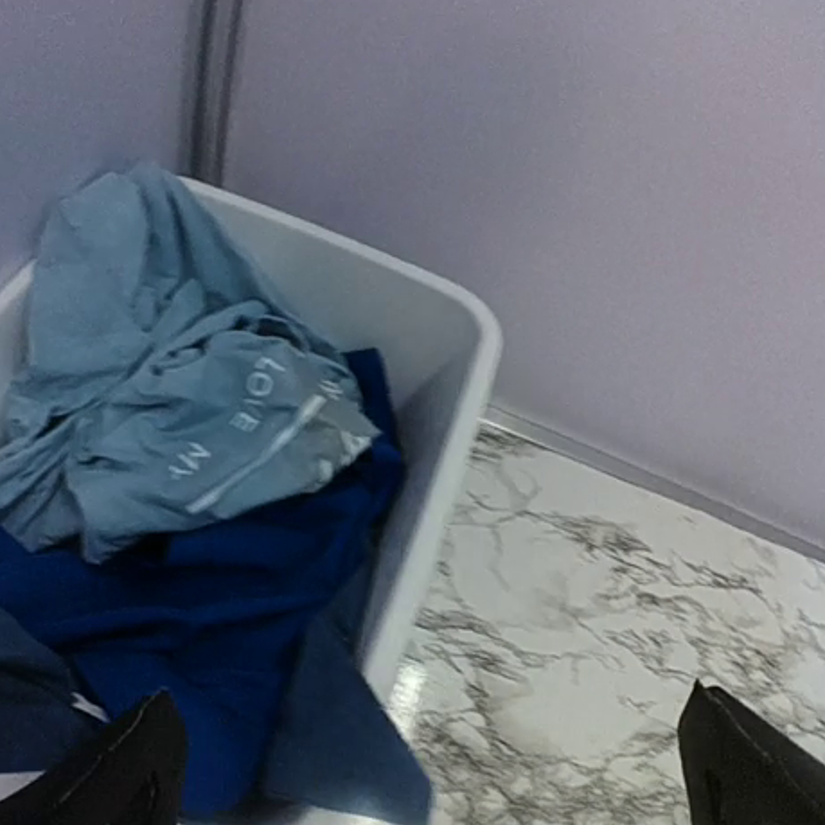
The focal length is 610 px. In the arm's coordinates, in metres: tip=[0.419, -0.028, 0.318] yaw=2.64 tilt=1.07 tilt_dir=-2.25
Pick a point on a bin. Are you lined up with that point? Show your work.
Bin: pixel (362, 295)
Spot straight below the gripper: (325, 765)
Error right in the image: about 0.009 m
Error up in the image: about 0.288 m
Image right, in the arm's axes = (cos(yaw), sin(yaw)) = (cos(2.64), sin(2.64)) = (-0.877, 0.481)
Image up, in the arm's axes = (-sin(yaw), cos(yaw)) = (-0.481, -0.877)
Move = error right * image right + error up * image up = 0.009 * (-0.877, 0.481) + 0.288 * (-0.481, -0.877) = (-0.146, -0.248) m
Goal = tip + move = (0.419, -0.028) + (-0.146, -0.248) = (0.273, -0.276) m
Distance to move = sqrt((-0.146)^2 + (-0.248)^2) = 0.288 m
Lined up (within 0.02 m)? 0.288 >= 0.02, so no
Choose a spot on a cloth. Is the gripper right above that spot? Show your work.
Cloth: pixel (173, 407)
Spot straight below the gripper: (325, 765)
Error right in the image: about -0.090 m
Error up in the image: about 0.171 m
Image right, in the arm's axes = (cos(yaw), sin(yaw)) = (cos(2.64), sin(2.64)) = (-0.877, 0.481)
Image up, in the arm's axes = (-sin(yaw), cos(yaw)) = (-0.481, -0.877)
Move = error right * image right + error up * image up = -0.090 * (-0.877, 0.481) + 0.171 * (-0.481, -0.877) = (-0.003, -0.193) m
Goal = tip + move = (0.419, -0.028) + (-0.003, -0.193) = (0.416, -0.221) m
Distance to move = sqrt((-0.003)^2 + (-0.193)^2) = 0.193 m
Lined up (within 0.02 m)? 0.193 >= 0.02, so no
